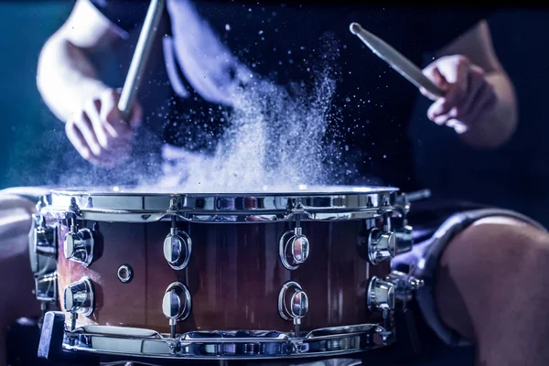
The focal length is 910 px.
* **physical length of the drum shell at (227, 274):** 341 millimetres
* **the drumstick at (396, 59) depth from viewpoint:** 1162 millimetres
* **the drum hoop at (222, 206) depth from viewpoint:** 926 millimetres
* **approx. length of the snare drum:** 384 millimetres
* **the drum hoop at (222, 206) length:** 363 millimetres
